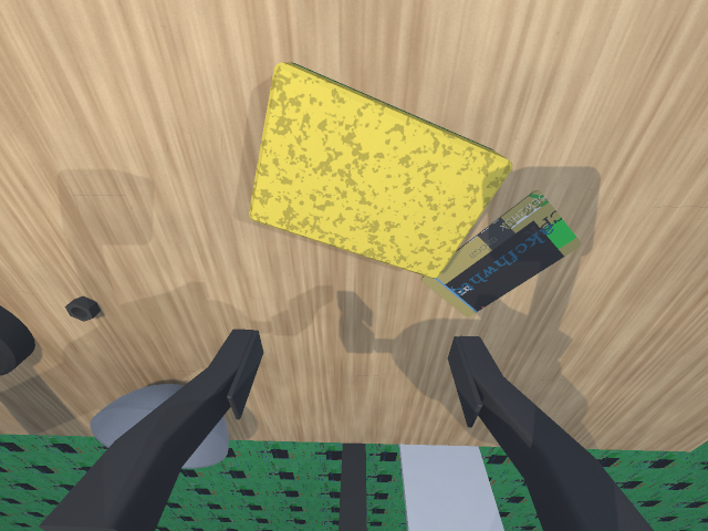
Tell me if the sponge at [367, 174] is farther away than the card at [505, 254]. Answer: no
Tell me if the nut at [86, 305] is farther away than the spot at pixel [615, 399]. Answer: no
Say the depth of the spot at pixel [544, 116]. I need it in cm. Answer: 14.1 cm
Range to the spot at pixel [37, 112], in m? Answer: 0.144 m
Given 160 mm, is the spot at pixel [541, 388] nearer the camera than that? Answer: no
